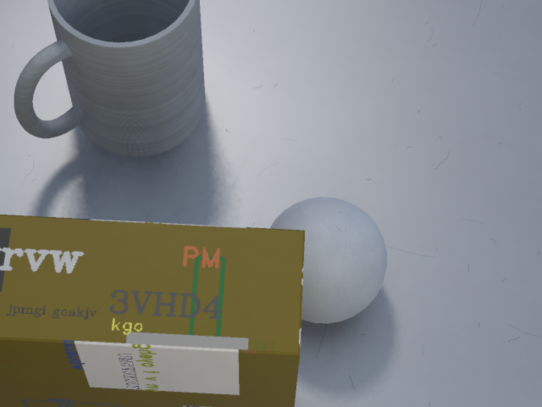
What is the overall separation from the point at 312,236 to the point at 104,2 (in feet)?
0.625

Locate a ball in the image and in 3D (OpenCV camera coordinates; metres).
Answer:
(336, 257), at (0.033, 0.027, 0.643)

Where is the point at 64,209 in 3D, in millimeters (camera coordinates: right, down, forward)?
(-117, 3, 724)

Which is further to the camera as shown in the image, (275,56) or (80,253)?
(275,56)

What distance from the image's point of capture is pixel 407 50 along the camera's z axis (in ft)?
2.544

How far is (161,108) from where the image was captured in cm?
69.8

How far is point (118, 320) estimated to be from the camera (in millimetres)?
479

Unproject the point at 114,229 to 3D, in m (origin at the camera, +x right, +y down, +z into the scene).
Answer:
(-0.060, 0.010, 0.495)

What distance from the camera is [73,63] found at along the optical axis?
26.39 inches

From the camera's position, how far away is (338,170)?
738 mm

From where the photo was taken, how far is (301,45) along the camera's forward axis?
77.6 cm

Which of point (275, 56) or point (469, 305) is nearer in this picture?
point (469, 305)

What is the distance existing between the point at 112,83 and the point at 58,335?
0.731 feet

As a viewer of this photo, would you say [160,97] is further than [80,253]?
Yes

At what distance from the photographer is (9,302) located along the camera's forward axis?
1.579 feet

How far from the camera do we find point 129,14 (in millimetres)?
742

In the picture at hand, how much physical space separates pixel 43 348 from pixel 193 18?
236 millimetres

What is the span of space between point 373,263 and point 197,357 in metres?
0.191
